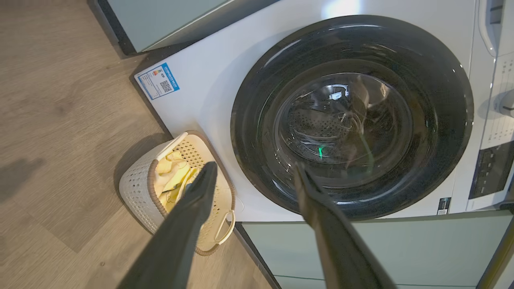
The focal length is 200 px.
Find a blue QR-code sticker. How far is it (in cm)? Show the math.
Pixel: (158, 80)
Endpoints: (151, 69), (164, 94)
Span in pixels = √((164 - 151)² + (94 - 69)²) = 28 px
True span ≈ 7.0 cm
Depth = focal length · true span / span in pixels = 200 · 7.0 / 28 = 50.0 cm
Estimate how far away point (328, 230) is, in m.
0.067
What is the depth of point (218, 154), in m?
0.592
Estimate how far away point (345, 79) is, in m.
0.387
